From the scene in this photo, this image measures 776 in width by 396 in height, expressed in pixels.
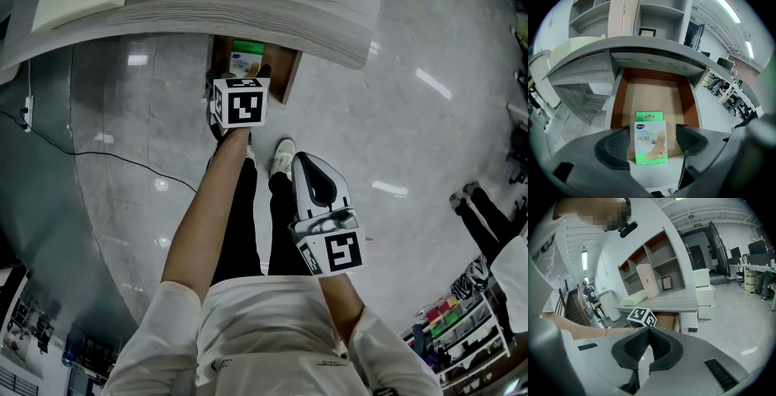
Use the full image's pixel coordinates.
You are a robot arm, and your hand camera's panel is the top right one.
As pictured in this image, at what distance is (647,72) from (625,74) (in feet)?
0.224

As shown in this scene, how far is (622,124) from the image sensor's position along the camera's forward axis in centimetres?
13.3

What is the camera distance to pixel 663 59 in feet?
0.321

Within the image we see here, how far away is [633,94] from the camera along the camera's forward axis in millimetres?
169

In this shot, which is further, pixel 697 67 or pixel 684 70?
pixel 684 70

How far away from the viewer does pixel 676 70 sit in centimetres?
12.8

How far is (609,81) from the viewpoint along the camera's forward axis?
0.400 ft

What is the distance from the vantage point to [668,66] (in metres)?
0.120

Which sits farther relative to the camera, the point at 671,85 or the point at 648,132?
the point at 671,85

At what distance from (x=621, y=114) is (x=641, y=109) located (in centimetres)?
5.3

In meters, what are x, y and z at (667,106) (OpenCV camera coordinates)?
(0.045, 0.026, 0.168)

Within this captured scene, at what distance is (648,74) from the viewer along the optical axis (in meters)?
0.181

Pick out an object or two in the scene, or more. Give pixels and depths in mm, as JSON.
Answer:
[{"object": "packet", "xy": [651, 141], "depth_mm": 110}, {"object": "blue oval logo", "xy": [641, 125], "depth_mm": 122}]

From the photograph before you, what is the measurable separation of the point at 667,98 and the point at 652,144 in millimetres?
134

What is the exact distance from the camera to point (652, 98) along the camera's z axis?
0.565 ft

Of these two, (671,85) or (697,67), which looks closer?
(697,67)

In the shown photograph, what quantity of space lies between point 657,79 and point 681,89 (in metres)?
0.089

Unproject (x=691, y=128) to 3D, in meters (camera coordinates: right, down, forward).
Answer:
(0.047, 0.038, 0.058)
